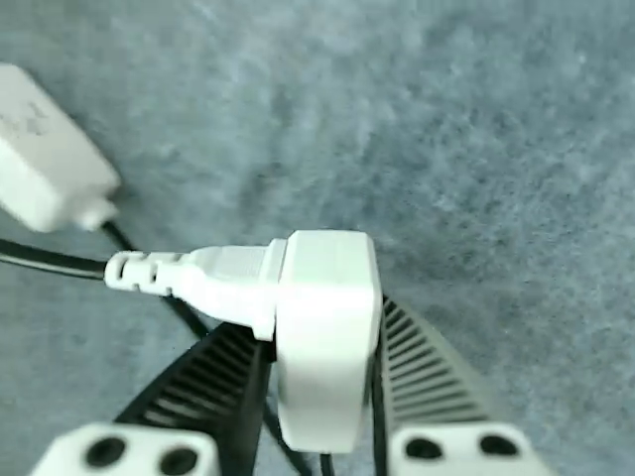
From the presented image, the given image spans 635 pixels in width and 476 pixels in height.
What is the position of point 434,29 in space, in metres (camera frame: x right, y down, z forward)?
(0.033, -0.055, 0.122)

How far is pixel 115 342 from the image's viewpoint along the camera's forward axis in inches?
6.98

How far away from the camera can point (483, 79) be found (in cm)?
12.6

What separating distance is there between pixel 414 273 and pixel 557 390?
6.7cm

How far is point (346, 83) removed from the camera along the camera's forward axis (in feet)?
0.42

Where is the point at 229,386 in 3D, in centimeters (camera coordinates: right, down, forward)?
(-1.6, 3.1, 9.3)

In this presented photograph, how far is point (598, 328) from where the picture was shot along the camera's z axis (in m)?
0.15

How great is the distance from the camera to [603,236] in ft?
0.45

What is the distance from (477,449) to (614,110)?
100 mm

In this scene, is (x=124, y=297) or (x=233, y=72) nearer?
(x=233, y=72)

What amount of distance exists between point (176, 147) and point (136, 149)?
0.01 meters

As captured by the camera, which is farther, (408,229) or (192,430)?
(408,229)

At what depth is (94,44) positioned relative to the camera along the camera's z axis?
137 millimetres

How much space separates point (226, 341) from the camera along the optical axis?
0.10 meters

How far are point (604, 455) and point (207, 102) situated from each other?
0.621 feet

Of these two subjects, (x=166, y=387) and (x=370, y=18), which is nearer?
(x=166, y=387)

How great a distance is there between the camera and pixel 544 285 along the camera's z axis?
14.4 cm
